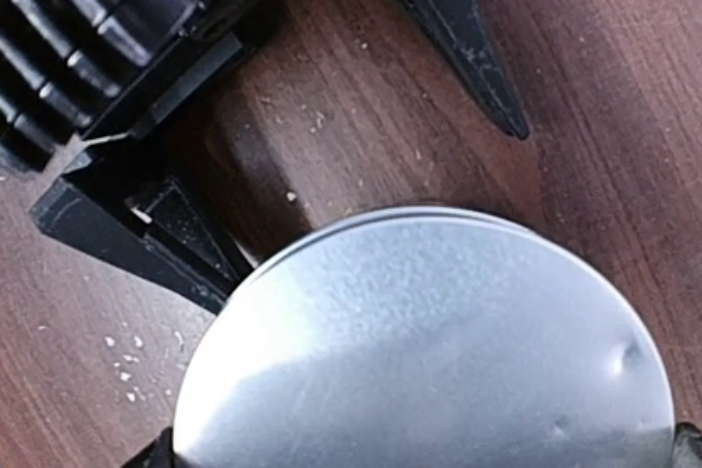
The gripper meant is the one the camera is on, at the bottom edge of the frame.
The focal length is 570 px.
**Question:** gap between jaw tips and the lid at (421, 411)? In centimetres, please.
**Answer:** 1.9 cm

